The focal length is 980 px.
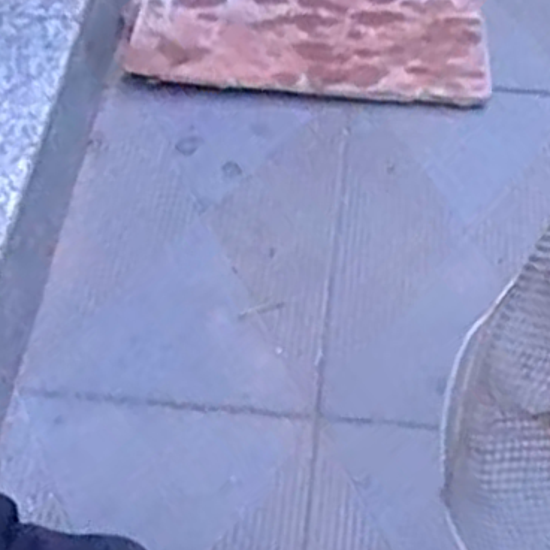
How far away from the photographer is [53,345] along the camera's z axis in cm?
101.7

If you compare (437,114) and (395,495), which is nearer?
(395,495)

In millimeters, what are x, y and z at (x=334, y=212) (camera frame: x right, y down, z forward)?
(67, -70, 1120)

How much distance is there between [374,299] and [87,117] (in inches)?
16.55

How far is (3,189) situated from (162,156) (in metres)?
0.262

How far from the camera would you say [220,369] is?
100.4 centimetres

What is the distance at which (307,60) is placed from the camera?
123.6 cm

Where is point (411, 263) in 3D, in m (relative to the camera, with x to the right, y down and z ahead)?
(0.149, -0.012, 1.070)

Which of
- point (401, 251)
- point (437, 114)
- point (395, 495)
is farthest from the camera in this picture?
point (437, 114)

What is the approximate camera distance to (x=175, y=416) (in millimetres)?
980

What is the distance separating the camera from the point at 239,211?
3.721ft

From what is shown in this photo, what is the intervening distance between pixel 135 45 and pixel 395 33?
0.326 m

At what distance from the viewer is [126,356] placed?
1013 millimetres

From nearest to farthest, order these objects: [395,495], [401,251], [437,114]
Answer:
[395,495], [401,251], [437,114]

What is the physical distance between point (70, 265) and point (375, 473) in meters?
0.404

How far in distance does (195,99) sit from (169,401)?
41.4cm

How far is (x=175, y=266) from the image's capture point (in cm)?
108.2

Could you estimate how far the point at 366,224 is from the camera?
3.636ft

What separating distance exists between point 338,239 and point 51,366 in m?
0.338

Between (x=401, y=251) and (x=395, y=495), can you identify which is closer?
(x=395, y=495)

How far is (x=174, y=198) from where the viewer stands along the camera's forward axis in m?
1.144

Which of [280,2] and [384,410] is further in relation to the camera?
[280,2]

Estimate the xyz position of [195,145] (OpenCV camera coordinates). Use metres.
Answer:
(-0.094, -0.153, 1.186)
